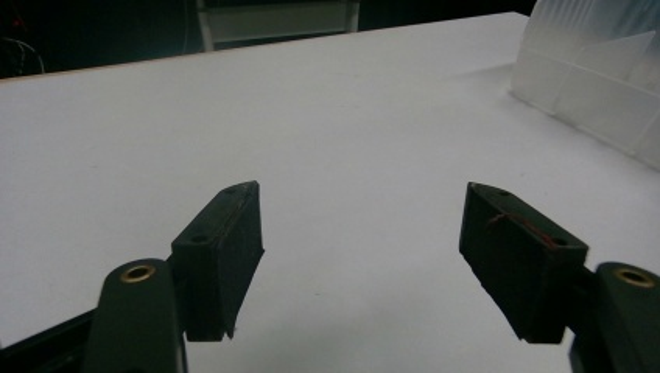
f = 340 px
Estimate the camera's range to the spot at pixel (38, 218).
[A] 37.7 cm
[B] 20.6 cm
[C] 69.1 cm
[D] 11.3 cm
B
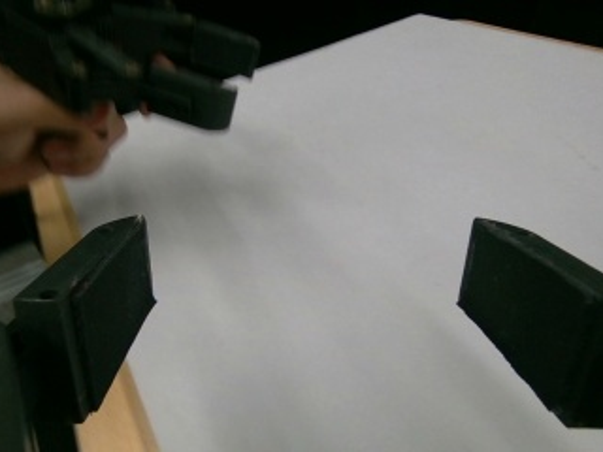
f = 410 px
Estimate the camera's range to the spot at pixel (458, 383).
[A] 32.1 cm
[B] 18.6 cm
B
